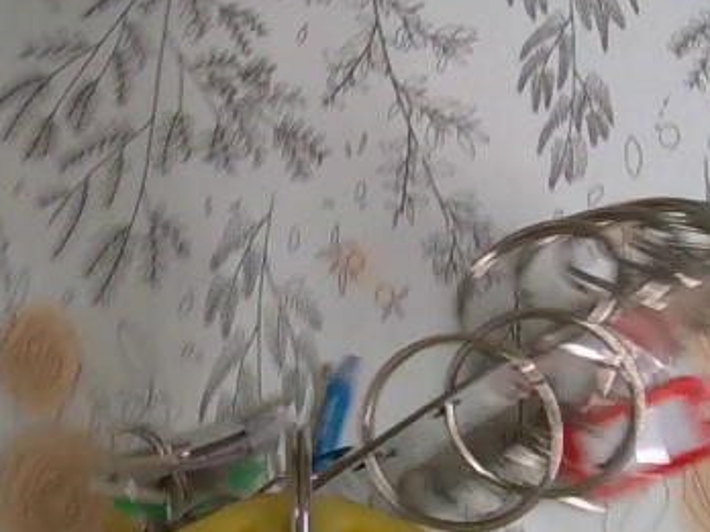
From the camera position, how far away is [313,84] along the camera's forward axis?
23.3 cm

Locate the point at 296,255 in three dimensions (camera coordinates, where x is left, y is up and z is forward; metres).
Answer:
(0.017, 0.003, 0.231)

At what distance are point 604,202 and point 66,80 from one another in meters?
0.164

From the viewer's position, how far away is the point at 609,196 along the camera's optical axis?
0.745ft

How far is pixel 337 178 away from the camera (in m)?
0.231

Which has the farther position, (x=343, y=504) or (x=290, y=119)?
(x=290, y=119)

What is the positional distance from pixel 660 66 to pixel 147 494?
19.0cm

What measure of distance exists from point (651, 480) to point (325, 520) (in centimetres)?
16.3

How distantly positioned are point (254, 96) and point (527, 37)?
0.081 m

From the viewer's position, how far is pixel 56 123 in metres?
0.237

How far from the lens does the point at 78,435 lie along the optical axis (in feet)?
0.757

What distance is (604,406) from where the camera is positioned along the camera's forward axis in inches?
8.75

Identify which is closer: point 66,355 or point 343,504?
point 343,504

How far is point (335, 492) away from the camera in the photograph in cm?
22.9

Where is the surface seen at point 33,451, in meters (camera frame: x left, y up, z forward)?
(0.096, -0.056, 0.231)

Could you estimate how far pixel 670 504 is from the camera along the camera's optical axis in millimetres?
221

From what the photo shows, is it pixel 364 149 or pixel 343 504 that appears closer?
pixel 343 504
